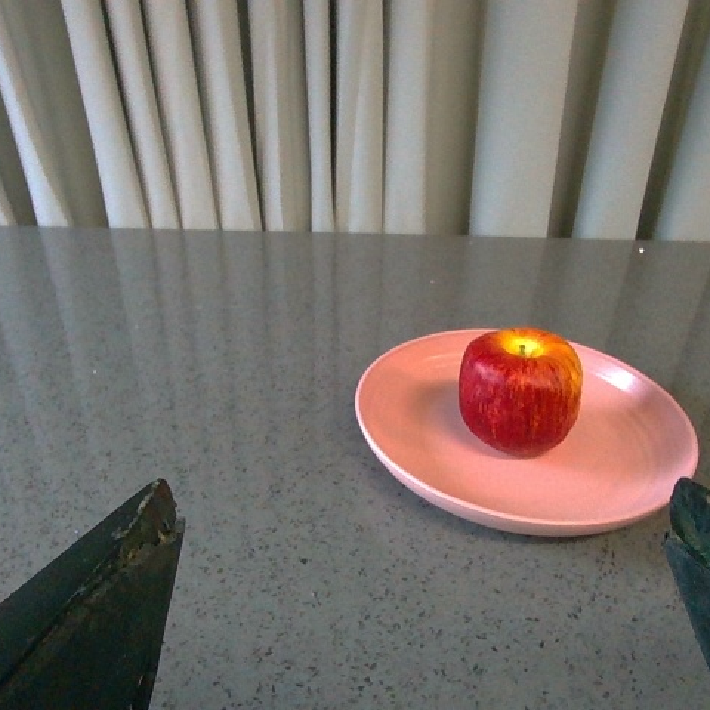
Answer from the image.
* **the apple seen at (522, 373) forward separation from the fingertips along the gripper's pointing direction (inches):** 7
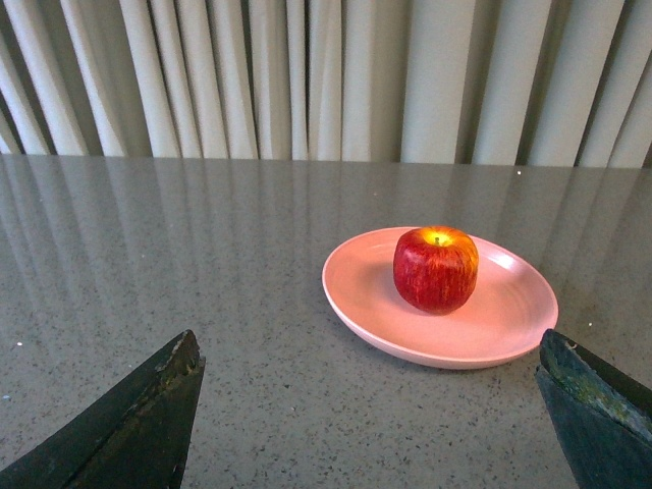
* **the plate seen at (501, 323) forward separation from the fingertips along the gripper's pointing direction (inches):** 7
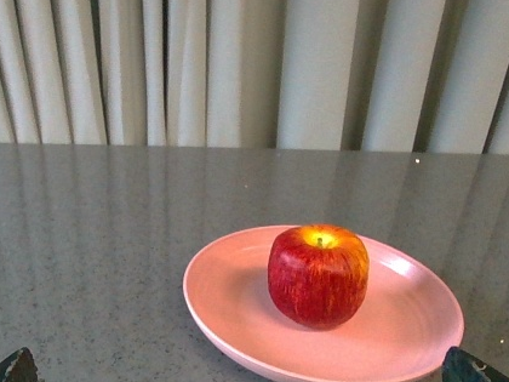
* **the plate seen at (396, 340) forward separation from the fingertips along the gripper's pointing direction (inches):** 7
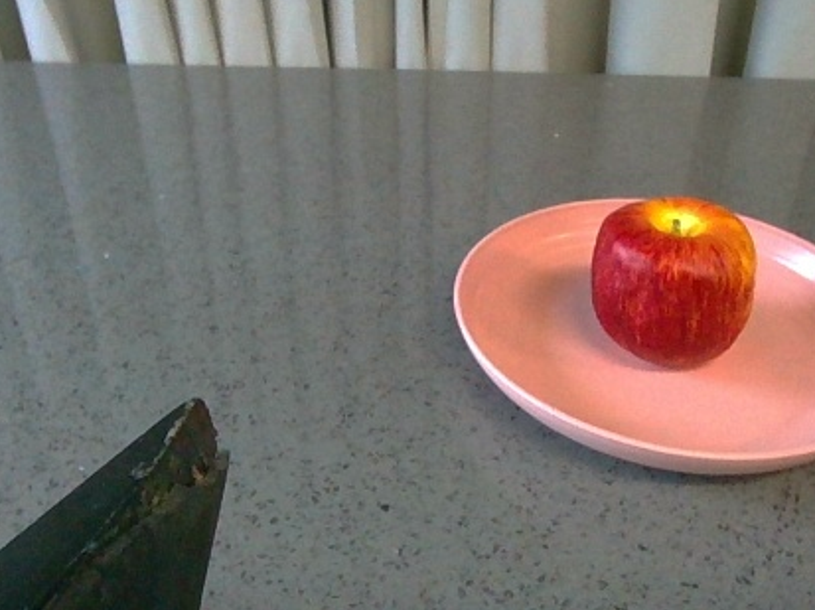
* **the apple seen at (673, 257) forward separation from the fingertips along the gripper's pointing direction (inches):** 7
